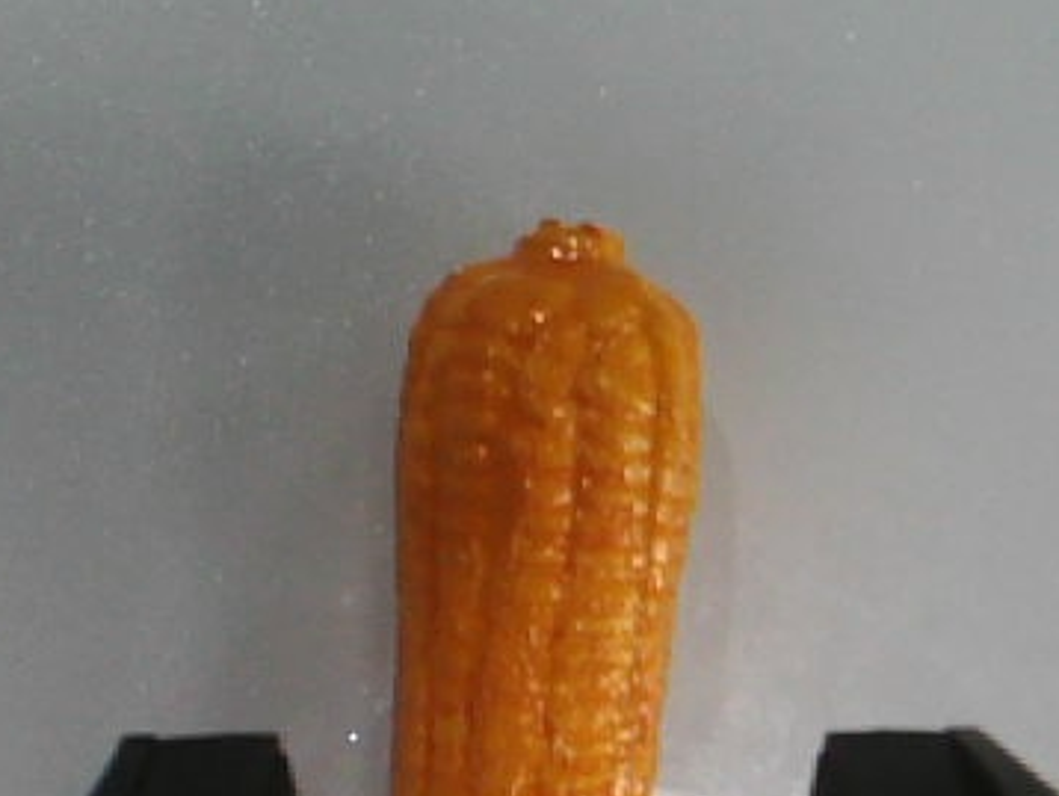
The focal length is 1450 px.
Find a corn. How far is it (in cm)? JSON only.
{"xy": [551, 371], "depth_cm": 19.2}
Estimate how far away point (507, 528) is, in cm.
19.3
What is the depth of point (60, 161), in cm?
23.6
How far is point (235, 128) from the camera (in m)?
0.236
